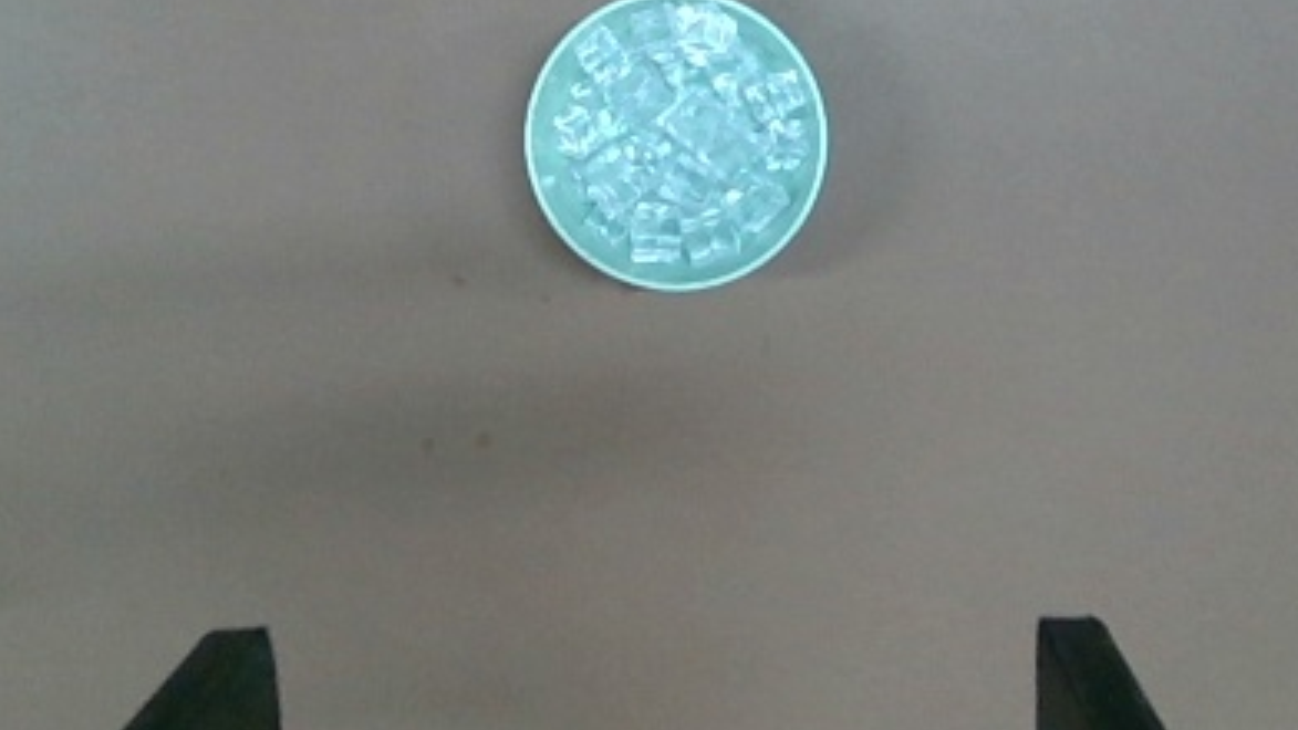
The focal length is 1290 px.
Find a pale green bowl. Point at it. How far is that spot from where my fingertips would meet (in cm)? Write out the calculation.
Where the fingertips would meet: pixel (659, 645), depth ~ 16.4 cm
Pale green bowl: pixel (562, 87), depth ~ 57.8 cm
Forward = object depth - fingertip depth = 57.8 - 16.4 = 41.4 cm
Right of the fingertips ~ -7.1 cm
Down from the fingertips ~ -10.0 cm
Total distance = sqrt(forward**2 + right**2 + down**2) = sqrt(41.4**2 + (-7.1)**2 + (-10.0)**2) = 43.2 cm
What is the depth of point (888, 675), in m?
0.65
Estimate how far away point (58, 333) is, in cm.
63.6
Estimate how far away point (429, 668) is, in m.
0.65
